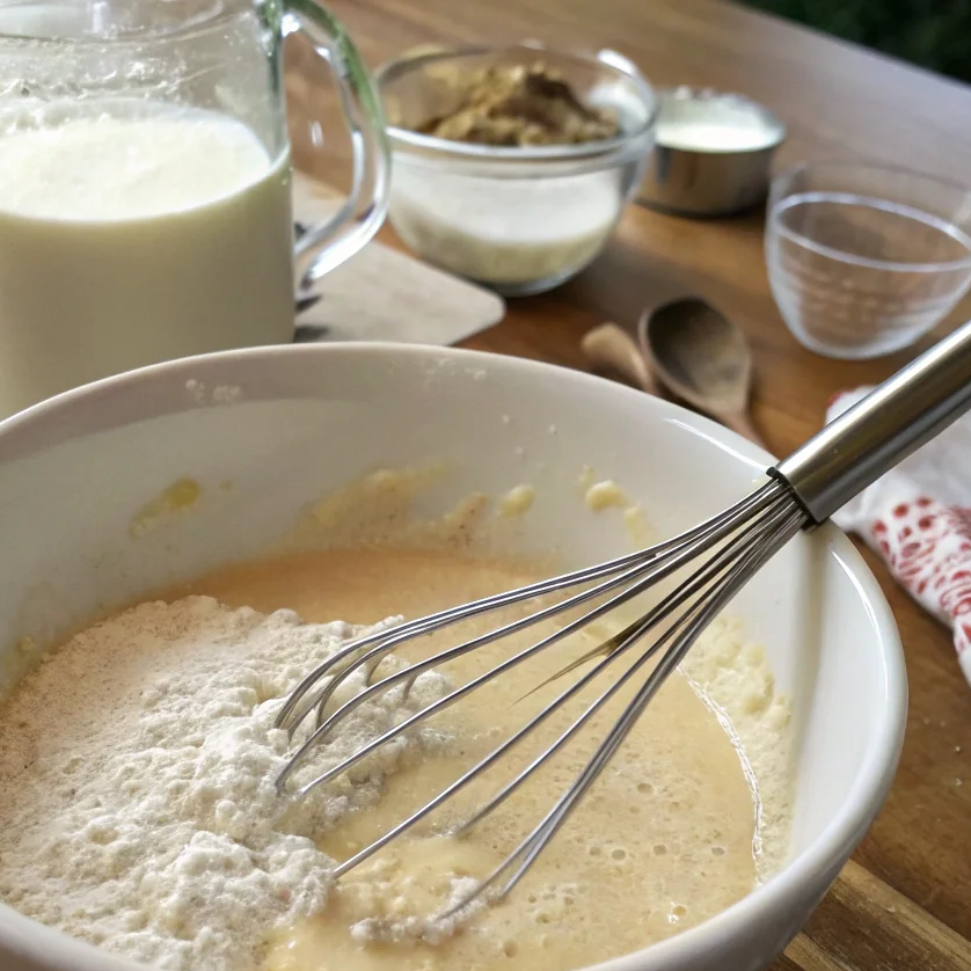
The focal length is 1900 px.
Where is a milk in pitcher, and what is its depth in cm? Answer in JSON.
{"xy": [103, 248], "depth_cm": 66.5}
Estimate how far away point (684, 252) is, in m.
0.89
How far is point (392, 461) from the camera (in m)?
0.65
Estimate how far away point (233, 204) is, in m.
0.68
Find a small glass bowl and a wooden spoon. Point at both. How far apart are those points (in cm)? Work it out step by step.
Small glass bowl: at (511, 185), depth ≈ 82.1 cm
Wooden spoon: at (700, 359), depth ≈ 79.0 cm
Offset across the image ≈ 11.1 cm
Depth offset = 82.1 - 79.0 = 3.1 cm
Straight-line distance = √(offset across the image² + depth offset²) = √(11.1² + 3.1²) = 11.5 cm
